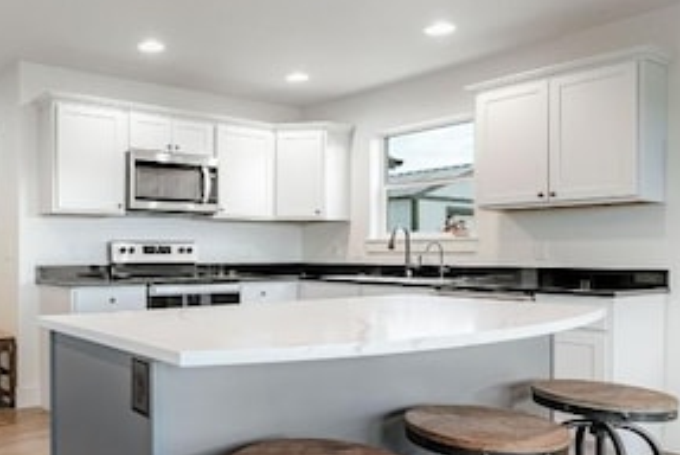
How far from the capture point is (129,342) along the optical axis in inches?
55.2

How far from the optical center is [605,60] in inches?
164

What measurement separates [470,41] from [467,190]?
3.85 ft

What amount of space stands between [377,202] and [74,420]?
4.33 metres

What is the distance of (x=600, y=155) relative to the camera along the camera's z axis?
13.7ft

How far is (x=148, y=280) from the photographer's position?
4.35m

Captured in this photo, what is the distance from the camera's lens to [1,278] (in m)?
4.52

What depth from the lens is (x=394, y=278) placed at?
17.2 ft

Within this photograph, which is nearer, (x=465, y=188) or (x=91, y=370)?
(x=91, y=370)

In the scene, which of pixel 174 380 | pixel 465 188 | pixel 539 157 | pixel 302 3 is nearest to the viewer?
pixel 174 380

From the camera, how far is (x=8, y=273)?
4369 mm

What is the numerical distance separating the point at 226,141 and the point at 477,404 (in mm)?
3595

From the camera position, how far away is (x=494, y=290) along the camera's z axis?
417 cm

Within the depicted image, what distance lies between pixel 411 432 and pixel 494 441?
209 mm

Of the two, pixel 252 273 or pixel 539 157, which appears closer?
pixel 539 157

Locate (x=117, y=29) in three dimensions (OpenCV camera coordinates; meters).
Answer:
(-1.41, -1.26, 3.81)

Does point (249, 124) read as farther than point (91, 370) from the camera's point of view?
Yes

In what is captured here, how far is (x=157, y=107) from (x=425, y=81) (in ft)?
7.11

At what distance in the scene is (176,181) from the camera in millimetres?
4844

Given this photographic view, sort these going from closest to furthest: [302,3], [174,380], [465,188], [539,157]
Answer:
[174,380] < [302,3] < [539,157] < [465,188]

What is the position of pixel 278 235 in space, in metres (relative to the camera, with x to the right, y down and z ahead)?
(-0.65, 0.09, 6.17)

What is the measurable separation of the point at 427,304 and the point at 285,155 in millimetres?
3311

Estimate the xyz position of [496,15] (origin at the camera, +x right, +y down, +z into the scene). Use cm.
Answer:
(85, -126, 418)
